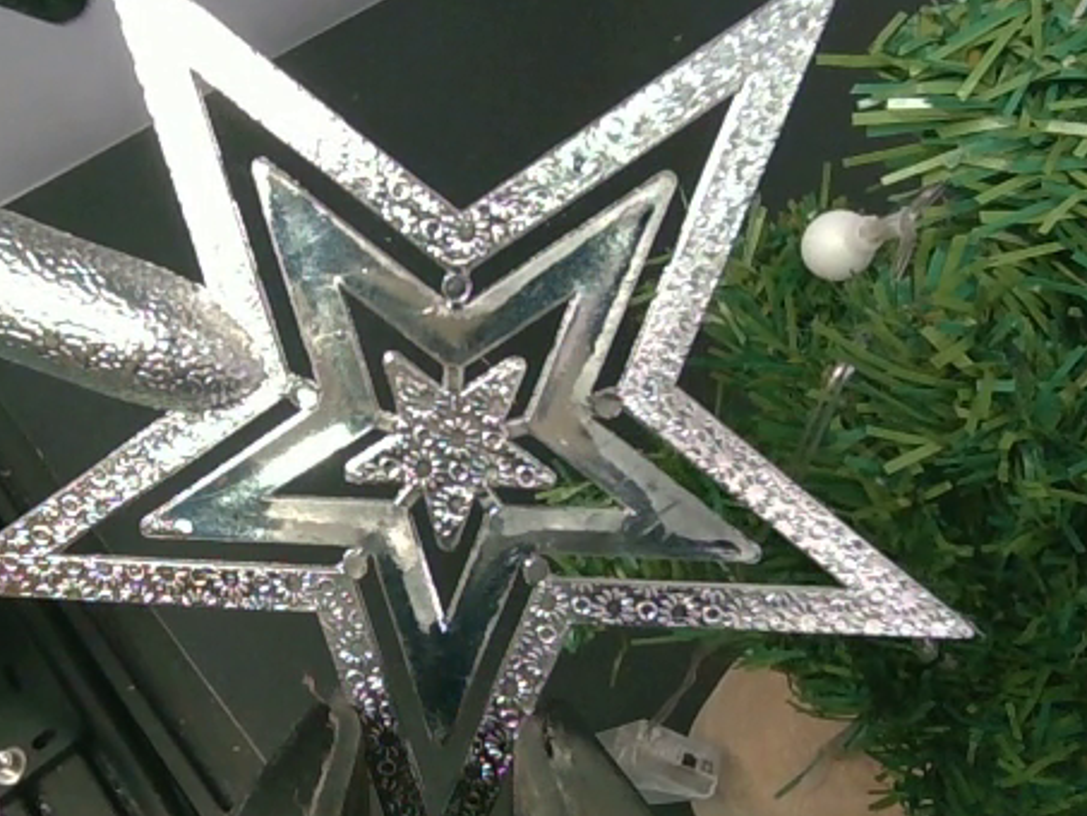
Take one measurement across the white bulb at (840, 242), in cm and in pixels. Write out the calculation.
Physical span: about 1.5 cm
Opposite edges: (819, 277), (858, 214)
Span in the image = sqrt((858 - 819)^2 + (277 - 214)^2) = 74 px
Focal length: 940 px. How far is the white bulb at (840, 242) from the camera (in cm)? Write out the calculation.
Depth = focal length * physical span / span in the image = 940 * 1.5 / 74 = 19.1 cm
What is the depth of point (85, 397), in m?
0.531
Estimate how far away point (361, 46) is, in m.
0.693
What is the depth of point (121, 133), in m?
0.716
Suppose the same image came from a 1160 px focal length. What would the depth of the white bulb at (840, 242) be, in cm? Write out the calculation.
Depth = focal length * physical span / span in the image = 1160 * 1.5 / 74 = 23.5 cm
